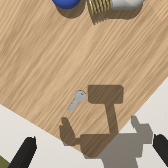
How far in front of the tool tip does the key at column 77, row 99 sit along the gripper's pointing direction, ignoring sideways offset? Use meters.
Approximately 0.100 meters.
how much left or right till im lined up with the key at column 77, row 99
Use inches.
0.8 inches left.
